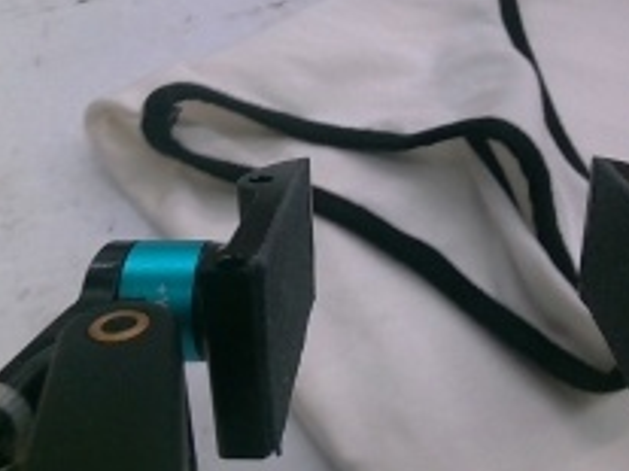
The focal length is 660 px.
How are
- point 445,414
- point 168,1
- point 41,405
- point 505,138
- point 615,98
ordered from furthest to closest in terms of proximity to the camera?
point 168,1 > point 615,98 > point 505,138 > point 445,414 > point 41,405

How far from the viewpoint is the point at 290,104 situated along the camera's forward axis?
0.23m

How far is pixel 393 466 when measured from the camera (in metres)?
0.15

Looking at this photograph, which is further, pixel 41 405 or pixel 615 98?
pixel 615 98

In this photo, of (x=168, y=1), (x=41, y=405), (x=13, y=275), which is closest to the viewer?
(x=41, y=405)

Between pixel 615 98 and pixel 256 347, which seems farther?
pixel 615 98

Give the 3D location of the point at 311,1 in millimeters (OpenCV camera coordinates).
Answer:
(-1, -99, 276)

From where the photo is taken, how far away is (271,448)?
85mm

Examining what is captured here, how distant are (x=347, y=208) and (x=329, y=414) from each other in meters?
0.06

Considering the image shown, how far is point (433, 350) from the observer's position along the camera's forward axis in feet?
0.56

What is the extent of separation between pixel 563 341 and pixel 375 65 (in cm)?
13.0

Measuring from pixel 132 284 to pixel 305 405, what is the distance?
3.44 inches

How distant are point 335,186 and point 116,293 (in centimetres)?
13.1

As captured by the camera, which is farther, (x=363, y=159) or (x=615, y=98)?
(x=615, y=98)

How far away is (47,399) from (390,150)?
16.6 centimetres

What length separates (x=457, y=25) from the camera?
0.889 feet

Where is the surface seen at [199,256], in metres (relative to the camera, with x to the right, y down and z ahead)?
(-0.014, 0.003, 0.084)

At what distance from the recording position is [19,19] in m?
0.26

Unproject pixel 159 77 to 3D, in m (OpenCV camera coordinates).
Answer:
(-0.053, -0.055, 0.233)

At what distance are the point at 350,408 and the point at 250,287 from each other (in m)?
0.09

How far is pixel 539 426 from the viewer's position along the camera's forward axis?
0.513 ft

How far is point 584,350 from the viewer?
0.17 metres

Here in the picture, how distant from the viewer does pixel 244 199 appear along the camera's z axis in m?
0.10
